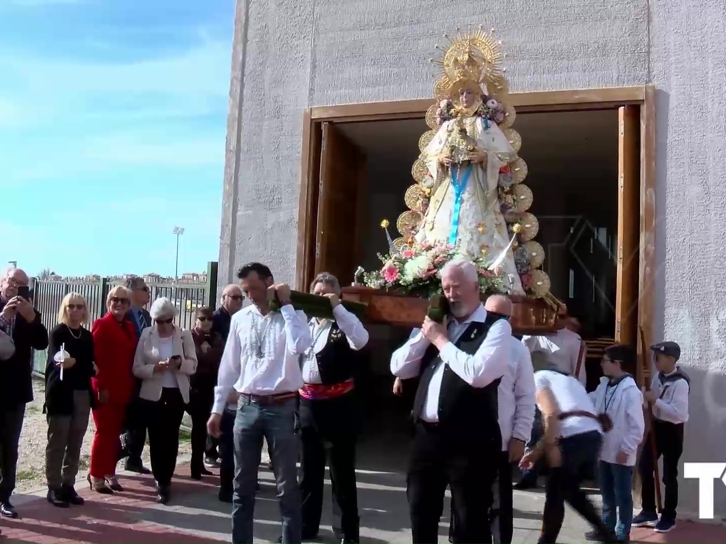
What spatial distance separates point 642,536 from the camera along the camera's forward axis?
19.1 ft

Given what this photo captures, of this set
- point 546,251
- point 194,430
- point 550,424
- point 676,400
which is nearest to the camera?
point 550,424

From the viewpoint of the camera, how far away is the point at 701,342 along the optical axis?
6520 mm

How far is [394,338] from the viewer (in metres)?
9.62

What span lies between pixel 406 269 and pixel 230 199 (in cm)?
283

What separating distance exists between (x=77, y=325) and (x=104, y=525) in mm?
1497

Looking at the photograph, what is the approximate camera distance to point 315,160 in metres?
8.12

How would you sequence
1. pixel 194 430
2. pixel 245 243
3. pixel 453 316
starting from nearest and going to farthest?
pixel 453 316 < pixel 194 430 < pixel 245 243

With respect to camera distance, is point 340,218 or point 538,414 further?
point 340,218

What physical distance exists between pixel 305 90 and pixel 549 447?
16.6 ft

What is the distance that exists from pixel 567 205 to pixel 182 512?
9.61 m

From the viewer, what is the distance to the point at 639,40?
6991mm

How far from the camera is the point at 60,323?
602 centimetres

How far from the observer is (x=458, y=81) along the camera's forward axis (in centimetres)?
738

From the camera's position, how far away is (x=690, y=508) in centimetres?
650

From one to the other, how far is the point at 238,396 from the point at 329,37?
459 cm

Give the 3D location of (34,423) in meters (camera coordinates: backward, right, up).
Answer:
(-10.07, -4.21, -1.94)

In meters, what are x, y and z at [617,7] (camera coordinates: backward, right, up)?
(-7.10, 2.29, 2.38)

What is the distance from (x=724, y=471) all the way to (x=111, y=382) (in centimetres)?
498

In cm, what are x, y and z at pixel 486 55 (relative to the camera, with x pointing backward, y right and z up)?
(-733, 115, 202)

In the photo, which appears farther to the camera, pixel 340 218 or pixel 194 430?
pixel 340 218

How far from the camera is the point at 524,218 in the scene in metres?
7.66

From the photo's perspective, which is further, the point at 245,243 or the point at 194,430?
the point at 245,243
